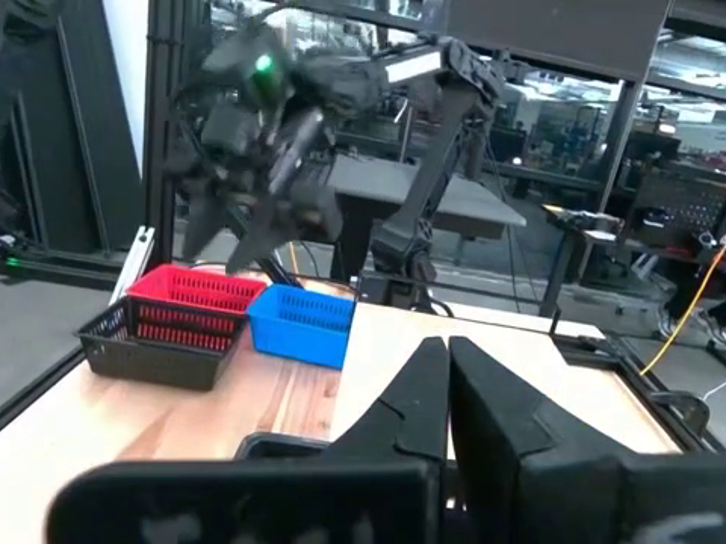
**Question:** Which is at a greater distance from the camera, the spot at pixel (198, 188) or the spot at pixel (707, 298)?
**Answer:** the spot at pixel (707, 298)

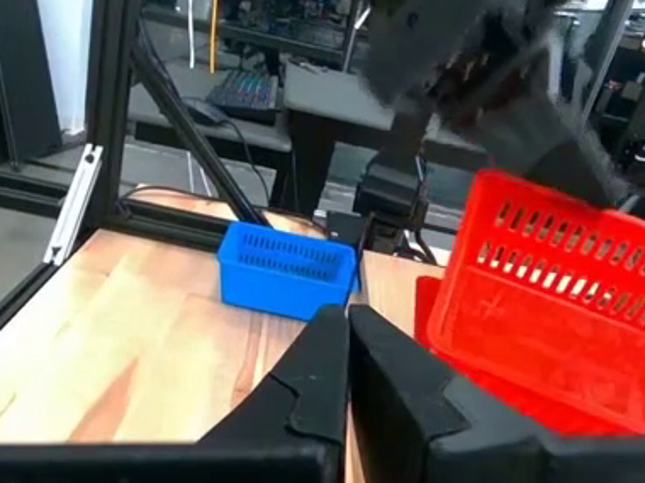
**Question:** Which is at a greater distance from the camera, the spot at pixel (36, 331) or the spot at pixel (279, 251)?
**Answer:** the spot at pixel (279, 251)

